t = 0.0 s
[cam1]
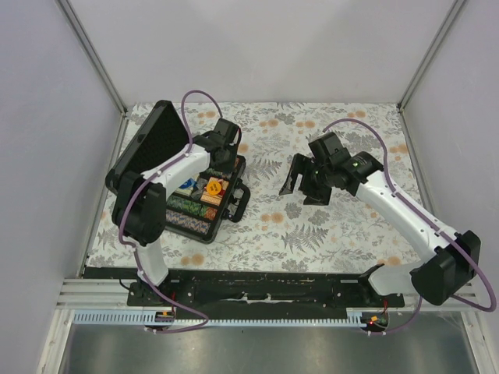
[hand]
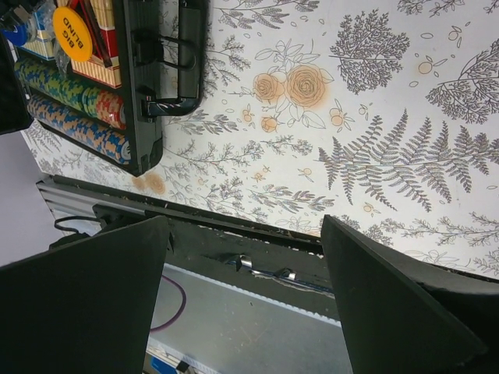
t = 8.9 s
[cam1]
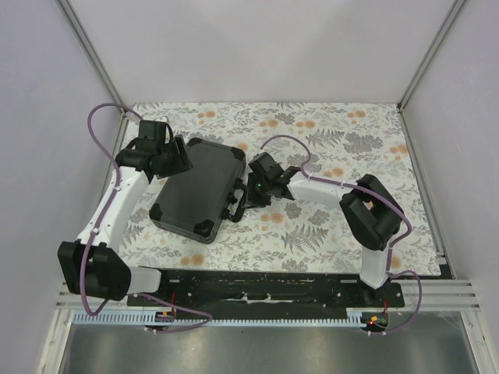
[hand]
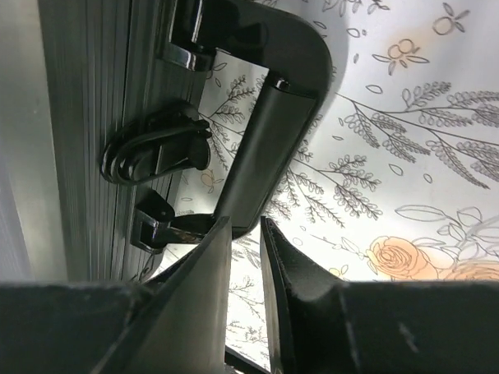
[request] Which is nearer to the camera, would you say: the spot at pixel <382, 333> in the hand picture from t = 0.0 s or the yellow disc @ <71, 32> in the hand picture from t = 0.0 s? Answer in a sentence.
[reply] Of the spot at pixel <382, 333> in the hand picture from t = 0.0 s and the yellow disc @ <71, 32> in the hand picture from t = 0.0 s, the lower depth value goes to the spot at pixel <382, 333> in the hand picture from t = 0.0 s.
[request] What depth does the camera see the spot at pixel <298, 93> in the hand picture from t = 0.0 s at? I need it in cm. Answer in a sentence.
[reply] Measured from the camera, the spot at pixel <298, 93> in the hand picture from t = 0.0 s is 29.3 cm away.
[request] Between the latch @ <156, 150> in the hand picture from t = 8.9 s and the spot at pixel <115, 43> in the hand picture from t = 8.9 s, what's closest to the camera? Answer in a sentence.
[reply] Between the latch @ <156, 150> in the hand picture from t = 8.9 s and the spot at pixel <115, 43> in the hand picture from t = 8.9 s, the one closer to the camera is the spot at pixel <115, 43> in the hand picture from t = 8.9 s.
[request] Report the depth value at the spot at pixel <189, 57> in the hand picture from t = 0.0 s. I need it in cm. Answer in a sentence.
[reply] The z-distance from the camera to the spot at pixel <189, 57> in the hand picture from t = 0.0 s is 30.7 cm.
